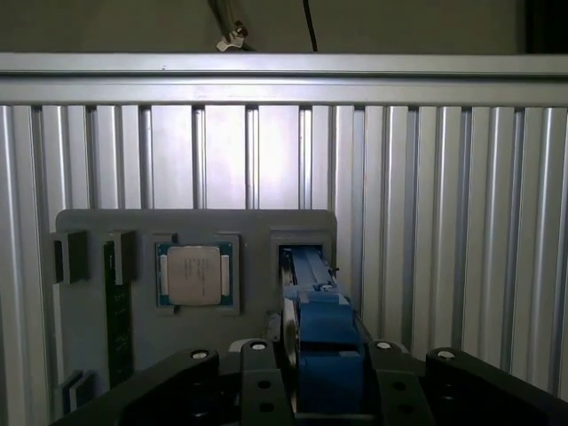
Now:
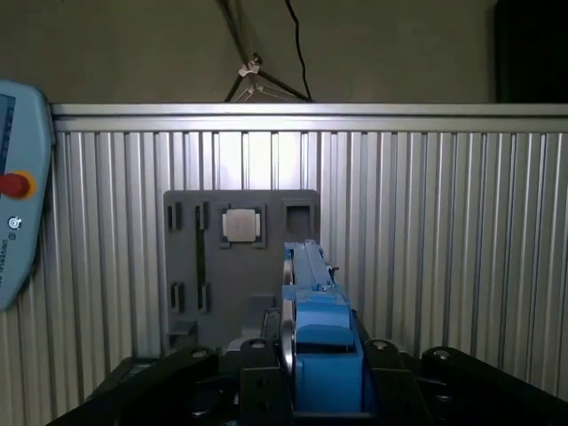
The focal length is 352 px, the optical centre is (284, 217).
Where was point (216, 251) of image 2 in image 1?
[153, 319]
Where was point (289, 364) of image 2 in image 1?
moved
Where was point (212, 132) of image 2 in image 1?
[139, 106]
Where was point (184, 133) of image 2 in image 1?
[88, 108]
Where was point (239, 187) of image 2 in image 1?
[190, 205]
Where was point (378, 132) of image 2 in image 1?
[436, 105]
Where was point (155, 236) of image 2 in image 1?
[44, 292]
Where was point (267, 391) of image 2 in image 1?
on the gripper
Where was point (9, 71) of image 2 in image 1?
out of view
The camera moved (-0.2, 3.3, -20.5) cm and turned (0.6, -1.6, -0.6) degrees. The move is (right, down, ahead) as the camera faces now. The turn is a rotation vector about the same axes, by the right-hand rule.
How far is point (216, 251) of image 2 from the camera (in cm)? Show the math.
Match in image 1: (153, 319)
Lens distortion: small
With the camera's turn undone = (153, 319) rotated by (-0.6, 1.6, 0.6) degrees = (163, 321)
Parallax in y = 321 - 251 = 70 px
Pixels from centre = 321 - 217 = 104 px
Depth = (focal length × move down - pixels from centre × move ahead) / parallax = (352 × 3.3 - 104 × (-20.5)) / 70 = (1161.6 - (-2132)) / 70 = 3293.6 / 70 = 47.1 cm
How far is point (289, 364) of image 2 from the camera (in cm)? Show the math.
Match in image 1: it moved, so can't triangulate
Depth by eye ≈ 11.6 cm
